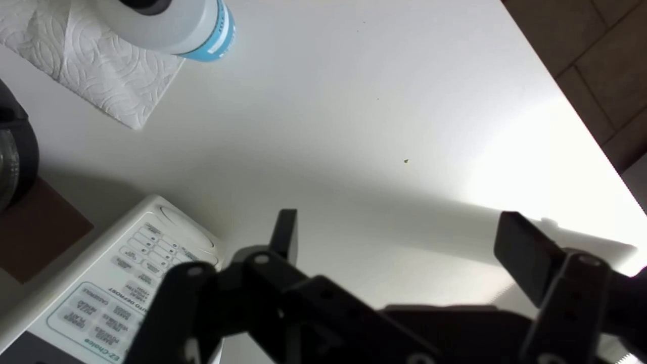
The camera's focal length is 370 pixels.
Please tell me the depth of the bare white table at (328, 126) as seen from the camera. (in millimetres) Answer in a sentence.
The bare white table at (328, 126) appears at a camera distance of 415 millimetres.
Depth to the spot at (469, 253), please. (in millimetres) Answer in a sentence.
The spot at (469, 253) lies at roughly 478 millimetres from the camera.
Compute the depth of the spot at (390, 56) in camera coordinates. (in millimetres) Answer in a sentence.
The spot at (390, 56) is at a depth of 402 millimetres.
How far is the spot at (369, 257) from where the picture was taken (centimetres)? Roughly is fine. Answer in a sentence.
Seen from the camera, the spot at (369, 257) lies at a depth of 46 centimetres.
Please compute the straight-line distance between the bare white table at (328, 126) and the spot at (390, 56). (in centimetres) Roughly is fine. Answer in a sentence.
A string stretched from the bare white table at (328, 126) to the spot at (390, 56) would measure 10 centimetres.
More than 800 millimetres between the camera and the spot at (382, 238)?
No
